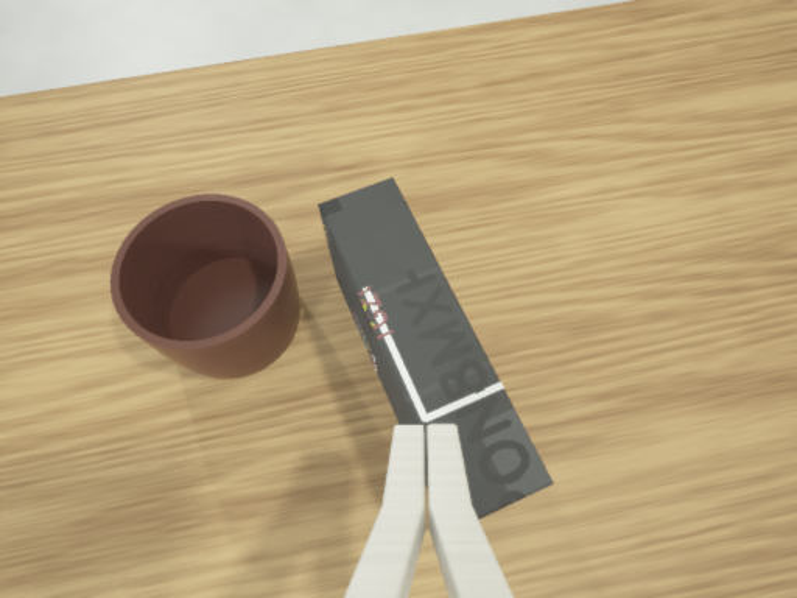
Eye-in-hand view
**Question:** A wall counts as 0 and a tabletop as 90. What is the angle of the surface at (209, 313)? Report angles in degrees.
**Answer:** 90°

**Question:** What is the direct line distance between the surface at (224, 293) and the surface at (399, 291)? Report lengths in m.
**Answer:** 0.095 m

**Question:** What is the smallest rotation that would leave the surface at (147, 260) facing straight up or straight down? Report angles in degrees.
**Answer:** 89°

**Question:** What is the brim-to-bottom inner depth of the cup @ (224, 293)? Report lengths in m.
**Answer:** 0.040 m

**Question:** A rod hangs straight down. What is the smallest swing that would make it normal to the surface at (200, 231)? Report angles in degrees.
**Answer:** 88°

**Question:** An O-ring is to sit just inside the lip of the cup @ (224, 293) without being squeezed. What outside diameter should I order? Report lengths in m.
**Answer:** 0.055 m

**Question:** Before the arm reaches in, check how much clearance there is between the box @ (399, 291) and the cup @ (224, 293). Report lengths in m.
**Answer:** 0.015 m

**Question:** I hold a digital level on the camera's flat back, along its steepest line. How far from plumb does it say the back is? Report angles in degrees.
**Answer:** 66°

